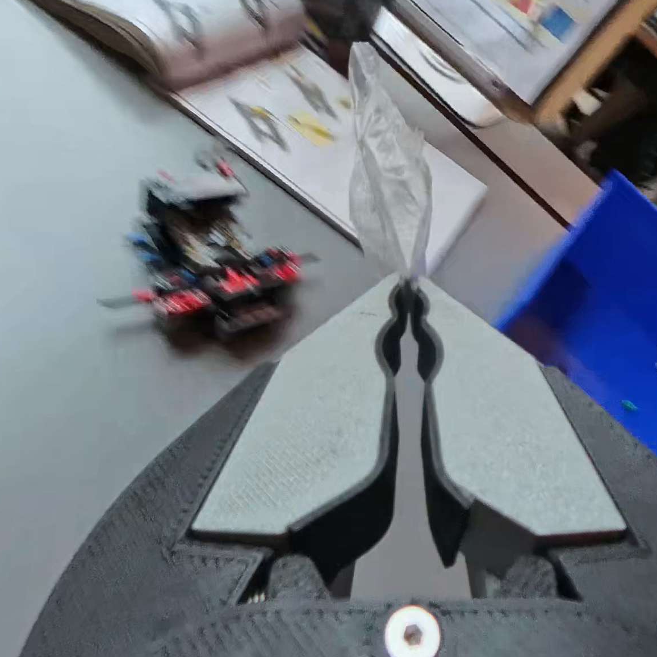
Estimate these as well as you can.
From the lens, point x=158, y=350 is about 280 mm away.
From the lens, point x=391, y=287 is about 122 mm away.
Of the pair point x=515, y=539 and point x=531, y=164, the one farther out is point x=531, y=164.
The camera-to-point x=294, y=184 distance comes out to 381 mm.
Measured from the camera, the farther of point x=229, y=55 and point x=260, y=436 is point x=229, y=55.
